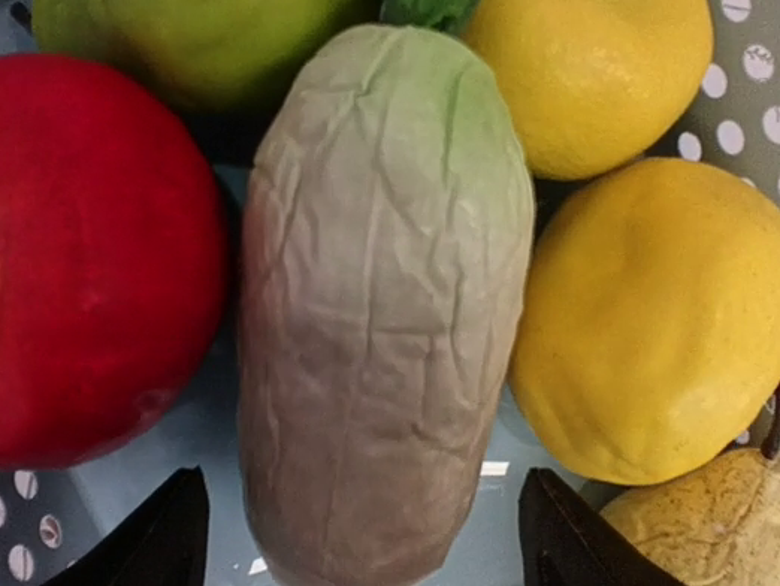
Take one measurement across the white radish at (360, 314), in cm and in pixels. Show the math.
True span ≈ 4.5 cm
Endpoints: (240, 305), (516, 326)
Span in pixels = sqrt((516 - 240)^2 + (326 - 305)^2) = 277 px
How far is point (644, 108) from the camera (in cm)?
8.2
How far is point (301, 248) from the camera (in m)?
0.070
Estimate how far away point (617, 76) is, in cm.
8.0
